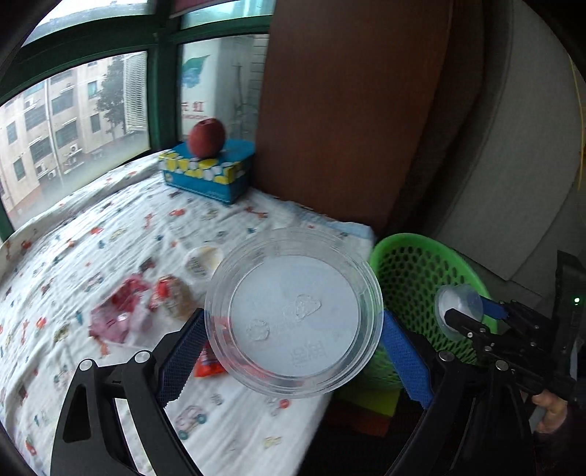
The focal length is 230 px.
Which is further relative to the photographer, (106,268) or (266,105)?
(266,105)

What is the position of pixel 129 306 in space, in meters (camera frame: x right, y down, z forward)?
(-0.226, 0.080, 0.246)

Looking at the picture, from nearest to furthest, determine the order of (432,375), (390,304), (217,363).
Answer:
(432,375), (217,363), (390,304)

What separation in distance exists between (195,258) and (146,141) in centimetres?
61.6

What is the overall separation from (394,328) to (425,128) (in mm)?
340

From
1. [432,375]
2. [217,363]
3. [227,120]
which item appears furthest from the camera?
[227,120]

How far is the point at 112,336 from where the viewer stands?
0.624 feet

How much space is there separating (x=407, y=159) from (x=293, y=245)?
0.32 m

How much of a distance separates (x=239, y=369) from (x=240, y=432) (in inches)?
6.00

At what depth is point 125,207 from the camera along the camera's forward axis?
1.377ft

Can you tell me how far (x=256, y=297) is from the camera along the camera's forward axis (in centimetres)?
11.5

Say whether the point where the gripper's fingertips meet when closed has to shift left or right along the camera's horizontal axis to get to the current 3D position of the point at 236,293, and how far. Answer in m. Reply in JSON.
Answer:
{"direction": "left", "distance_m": 0.029}

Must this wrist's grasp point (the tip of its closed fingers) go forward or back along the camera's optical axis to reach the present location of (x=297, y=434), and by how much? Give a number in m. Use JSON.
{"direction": "forward", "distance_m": 0.045}

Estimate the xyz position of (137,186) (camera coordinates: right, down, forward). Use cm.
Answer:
(-42.0, -17.1, 49.0)

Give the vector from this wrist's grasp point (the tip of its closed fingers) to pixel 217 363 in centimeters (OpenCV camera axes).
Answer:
(-8.5, 9.5, 9.2)

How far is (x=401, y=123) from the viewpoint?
290 mm

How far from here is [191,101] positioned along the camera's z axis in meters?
0.77

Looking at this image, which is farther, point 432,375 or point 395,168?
point 395,168

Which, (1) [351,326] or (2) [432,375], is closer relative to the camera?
(2) [432,375]

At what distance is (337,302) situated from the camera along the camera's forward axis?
0.373 feet

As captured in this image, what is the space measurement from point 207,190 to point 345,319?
43.6 cm

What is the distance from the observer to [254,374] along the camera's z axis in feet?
0.34

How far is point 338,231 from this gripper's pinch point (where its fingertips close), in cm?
31.1

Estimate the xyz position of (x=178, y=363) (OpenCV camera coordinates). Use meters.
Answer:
(-0.046, 0.046, 0.075)

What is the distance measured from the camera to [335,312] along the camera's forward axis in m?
0.11

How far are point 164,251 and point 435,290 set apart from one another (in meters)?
0.54

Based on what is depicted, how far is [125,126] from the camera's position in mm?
492
